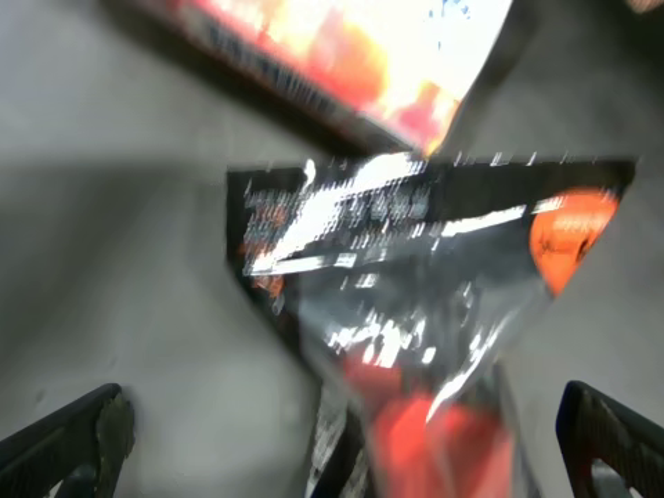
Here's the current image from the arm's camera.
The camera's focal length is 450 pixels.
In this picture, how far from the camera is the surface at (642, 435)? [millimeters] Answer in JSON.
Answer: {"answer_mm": 69}
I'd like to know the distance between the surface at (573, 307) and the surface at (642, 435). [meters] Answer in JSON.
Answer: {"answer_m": 0.054}
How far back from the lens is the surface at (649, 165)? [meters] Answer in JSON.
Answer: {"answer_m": 0.115}
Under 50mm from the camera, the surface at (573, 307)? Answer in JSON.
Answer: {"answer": false}
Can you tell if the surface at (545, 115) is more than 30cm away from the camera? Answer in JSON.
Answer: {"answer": false}
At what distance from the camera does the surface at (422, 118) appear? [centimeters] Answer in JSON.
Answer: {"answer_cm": 7.5}
